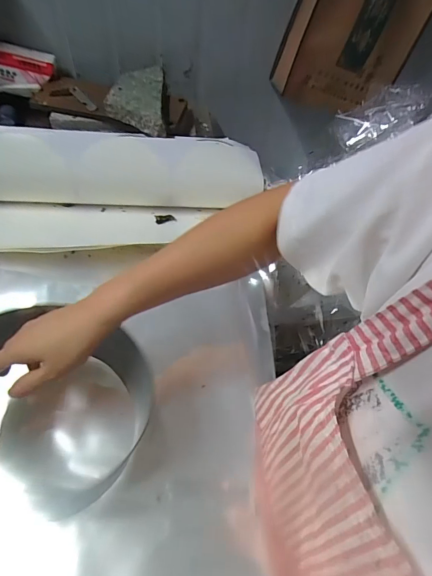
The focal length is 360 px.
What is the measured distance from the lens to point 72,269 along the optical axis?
0.60 metres

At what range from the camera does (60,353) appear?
35.5 centimetres

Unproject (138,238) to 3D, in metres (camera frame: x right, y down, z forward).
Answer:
(-0.139, -0.090, 0.654)

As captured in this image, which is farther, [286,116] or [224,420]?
[286,116]

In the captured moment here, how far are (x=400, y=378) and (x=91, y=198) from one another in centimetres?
59.5

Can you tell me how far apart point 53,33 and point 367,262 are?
85.7 cm

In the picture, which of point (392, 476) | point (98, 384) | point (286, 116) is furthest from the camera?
point (286, 116)

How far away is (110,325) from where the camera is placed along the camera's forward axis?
35.6cm

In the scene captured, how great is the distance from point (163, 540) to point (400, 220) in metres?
0.41

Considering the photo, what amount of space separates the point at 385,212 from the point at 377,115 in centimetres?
65.0

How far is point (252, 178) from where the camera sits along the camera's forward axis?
2.151ft

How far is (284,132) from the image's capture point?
3.085ft

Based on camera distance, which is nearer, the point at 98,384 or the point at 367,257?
the point at 367,257

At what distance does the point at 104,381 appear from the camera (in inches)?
18.83

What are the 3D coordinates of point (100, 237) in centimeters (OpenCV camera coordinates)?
(-20.5, -9.0, 64.6)

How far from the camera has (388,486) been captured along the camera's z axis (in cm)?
19.5

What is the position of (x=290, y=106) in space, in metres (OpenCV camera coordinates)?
(0.182, -0.439, 0.881)

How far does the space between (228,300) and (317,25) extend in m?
0.57

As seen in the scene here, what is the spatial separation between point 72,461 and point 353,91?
0.94 m

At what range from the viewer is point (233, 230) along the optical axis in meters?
0.36

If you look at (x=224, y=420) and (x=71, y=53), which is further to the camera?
(x=71, y=53)

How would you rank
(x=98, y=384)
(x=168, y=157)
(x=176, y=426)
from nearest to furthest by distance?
(x=98, y=384)
(x=176, y=426)
(x=168, y=157)

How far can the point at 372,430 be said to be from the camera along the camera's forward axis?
20.8 centimetres
